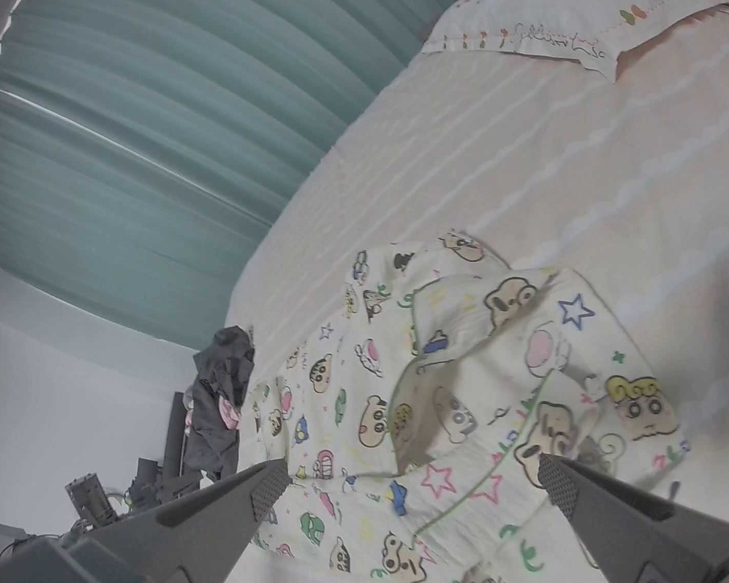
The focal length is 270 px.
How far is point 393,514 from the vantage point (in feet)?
0.50

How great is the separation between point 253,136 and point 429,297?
1.50 meters

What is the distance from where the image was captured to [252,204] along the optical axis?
1.53 m

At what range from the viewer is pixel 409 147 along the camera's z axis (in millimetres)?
473

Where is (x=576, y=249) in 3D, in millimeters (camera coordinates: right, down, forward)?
(159, -38, 164)

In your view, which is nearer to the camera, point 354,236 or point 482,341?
point 482,341

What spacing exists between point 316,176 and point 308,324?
0.76 m

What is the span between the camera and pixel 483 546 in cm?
10.6

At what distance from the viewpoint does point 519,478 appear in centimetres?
11.8

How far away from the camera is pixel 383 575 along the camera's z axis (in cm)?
15.6

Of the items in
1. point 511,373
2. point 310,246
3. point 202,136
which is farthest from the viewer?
point 202,136

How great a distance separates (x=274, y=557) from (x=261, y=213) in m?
1.63

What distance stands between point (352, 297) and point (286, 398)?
198mm

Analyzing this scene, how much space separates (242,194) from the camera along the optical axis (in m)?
1.48

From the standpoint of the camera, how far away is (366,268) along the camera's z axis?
1.063ft

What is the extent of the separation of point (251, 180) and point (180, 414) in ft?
6.80

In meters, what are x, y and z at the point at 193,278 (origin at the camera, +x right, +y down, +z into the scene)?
(-1.271, -0.128, 1.850)

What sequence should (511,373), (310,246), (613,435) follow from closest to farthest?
(613,435) < (511,373) < (310,246)

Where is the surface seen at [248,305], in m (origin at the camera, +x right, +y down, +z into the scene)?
(-0.455, 0.046, 1.022)

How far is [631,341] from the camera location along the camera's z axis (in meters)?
0.11

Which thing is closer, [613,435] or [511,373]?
[613,435]

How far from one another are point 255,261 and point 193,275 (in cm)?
86.9

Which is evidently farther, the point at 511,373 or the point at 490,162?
the point at 490,162
